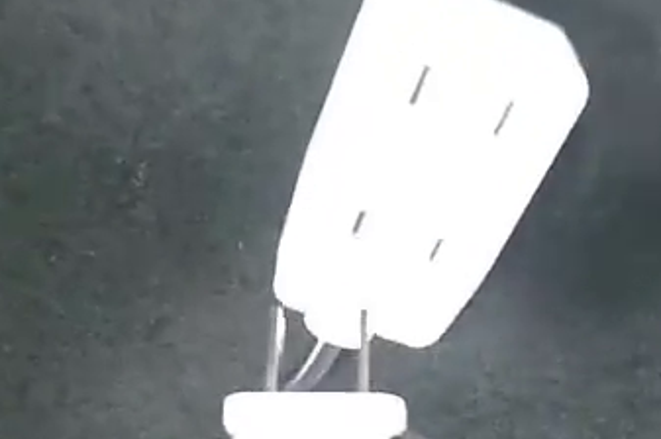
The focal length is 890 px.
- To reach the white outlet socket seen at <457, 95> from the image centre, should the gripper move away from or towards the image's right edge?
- towards
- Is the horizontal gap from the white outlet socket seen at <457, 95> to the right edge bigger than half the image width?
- no
